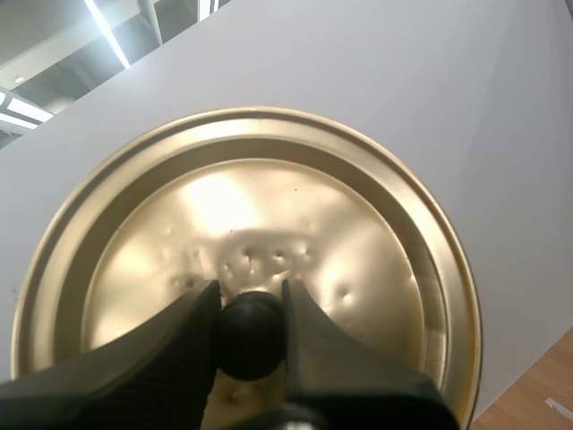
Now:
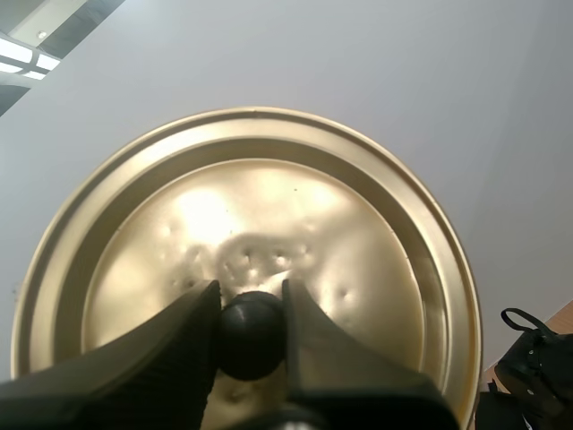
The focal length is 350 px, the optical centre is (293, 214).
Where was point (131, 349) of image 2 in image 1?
on the gripper
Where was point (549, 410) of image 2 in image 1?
out of view
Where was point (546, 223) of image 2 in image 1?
[492, 301]
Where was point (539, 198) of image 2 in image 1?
[485, 277]
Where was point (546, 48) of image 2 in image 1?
[484, 147]
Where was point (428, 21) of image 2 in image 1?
[385, 116]
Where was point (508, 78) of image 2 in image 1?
[455, 169]
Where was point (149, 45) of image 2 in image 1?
[129, 116]
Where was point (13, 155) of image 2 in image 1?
out of view
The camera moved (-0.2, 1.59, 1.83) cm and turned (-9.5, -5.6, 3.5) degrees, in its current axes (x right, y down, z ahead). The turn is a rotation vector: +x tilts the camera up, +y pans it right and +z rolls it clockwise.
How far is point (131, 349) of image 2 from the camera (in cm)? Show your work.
Same point in image 1: it moves with the camera, so can't triangulate
Depth: about 7.4 cm
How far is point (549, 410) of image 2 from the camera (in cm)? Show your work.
Same point in image 1: out of view, so can't triangulate
Depth: about 31.6 cm
